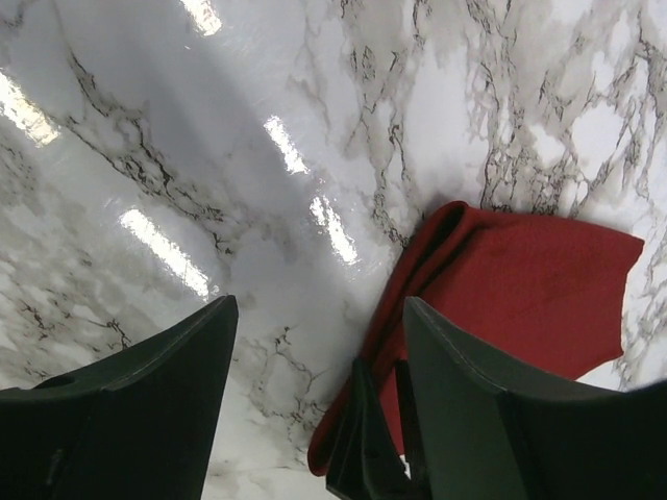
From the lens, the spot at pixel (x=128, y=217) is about 0.174 meters away.
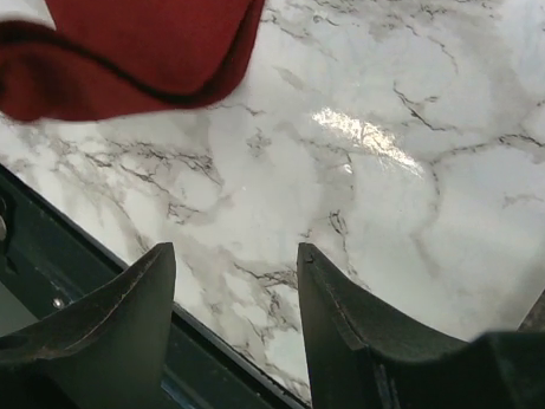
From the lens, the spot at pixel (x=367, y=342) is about 0.073 meters away.
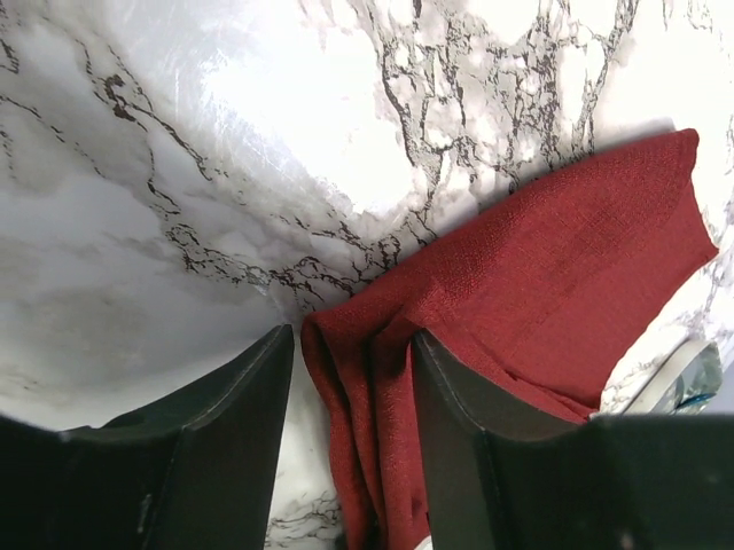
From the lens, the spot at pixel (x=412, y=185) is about 0.154 meters away.
